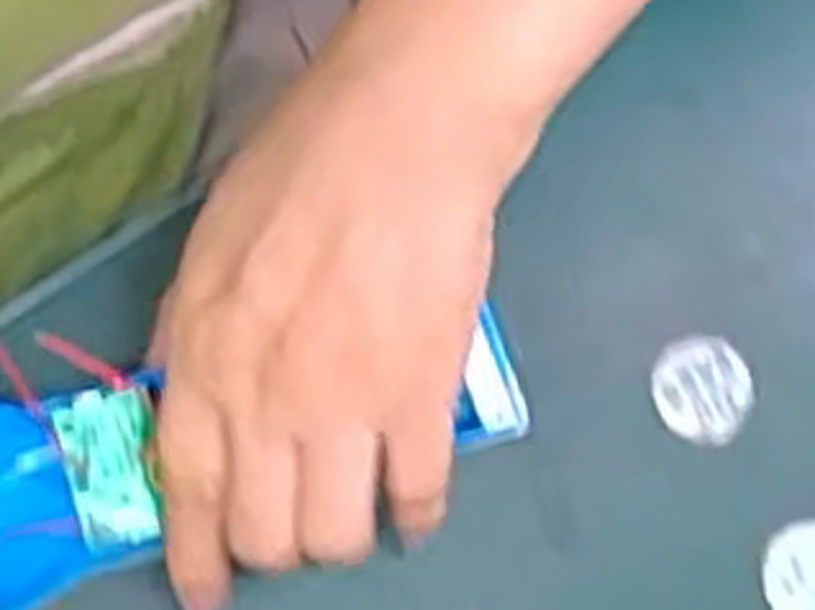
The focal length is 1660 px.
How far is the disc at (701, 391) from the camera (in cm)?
45.6
